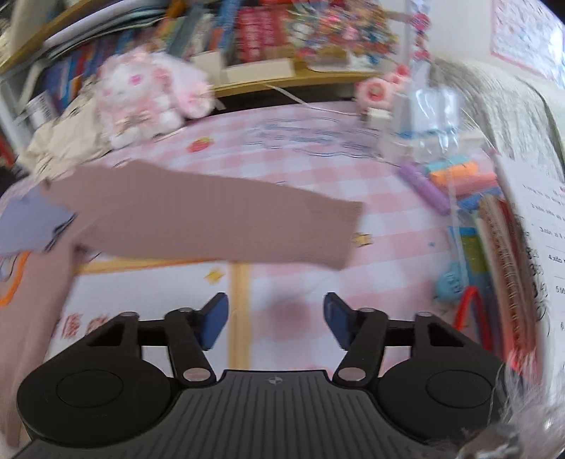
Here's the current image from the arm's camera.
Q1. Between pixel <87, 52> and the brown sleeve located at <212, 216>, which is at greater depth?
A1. pixel <87, 52>

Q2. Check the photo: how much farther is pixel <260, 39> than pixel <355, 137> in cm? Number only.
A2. 6.4

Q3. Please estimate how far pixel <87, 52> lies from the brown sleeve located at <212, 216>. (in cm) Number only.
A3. 52.7

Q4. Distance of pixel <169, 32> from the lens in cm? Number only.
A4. 36.7

